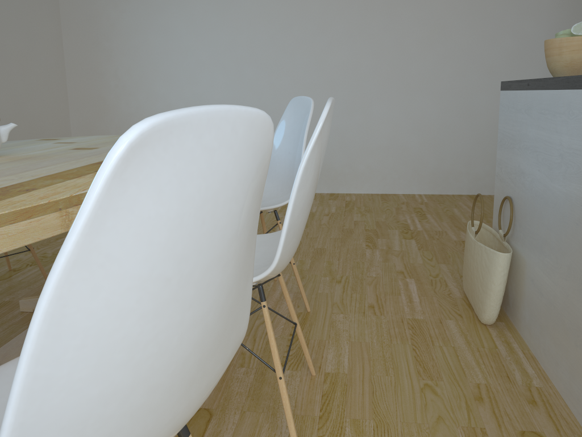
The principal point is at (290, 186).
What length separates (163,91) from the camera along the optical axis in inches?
185

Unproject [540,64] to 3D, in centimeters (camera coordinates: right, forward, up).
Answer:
(209, 423, 103)

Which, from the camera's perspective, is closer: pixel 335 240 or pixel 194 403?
pixel 194 403

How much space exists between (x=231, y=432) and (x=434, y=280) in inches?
55.3

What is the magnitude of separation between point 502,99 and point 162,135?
2.05 metres

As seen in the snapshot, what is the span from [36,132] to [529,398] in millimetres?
4238

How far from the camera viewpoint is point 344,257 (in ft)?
9.30

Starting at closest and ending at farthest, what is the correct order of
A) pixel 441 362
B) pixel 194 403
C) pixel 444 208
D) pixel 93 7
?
pixel 194 403, pixel 441 362, pixel 444 208, pixel 93 7

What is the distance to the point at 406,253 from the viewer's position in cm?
289

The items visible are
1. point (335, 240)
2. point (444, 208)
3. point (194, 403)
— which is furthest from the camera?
point (444, 208)

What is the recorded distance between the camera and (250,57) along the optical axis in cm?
453

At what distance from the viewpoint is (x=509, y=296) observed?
2050mm

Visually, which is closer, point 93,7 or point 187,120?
point 187,120

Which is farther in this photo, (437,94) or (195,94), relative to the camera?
(195,94)

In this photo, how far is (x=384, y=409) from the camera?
57.8 inches

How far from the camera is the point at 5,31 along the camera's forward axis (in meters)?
3.97

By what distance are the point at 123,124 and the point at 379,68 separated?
8.05 feet

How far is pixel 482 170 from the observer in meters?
4.45

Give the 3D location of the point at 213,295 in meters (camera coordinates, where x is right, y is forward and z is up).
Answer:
(-0.09, 0.60, -0.13)

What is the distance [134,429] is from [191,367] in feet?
0.29

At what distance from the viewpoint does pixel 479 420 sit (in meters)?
1.41

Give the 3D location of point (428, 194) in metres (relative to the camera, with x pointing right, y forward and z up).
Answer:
(1.24, 4.54, -0.07)

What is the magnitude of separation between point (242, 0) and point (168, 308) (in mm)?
4326
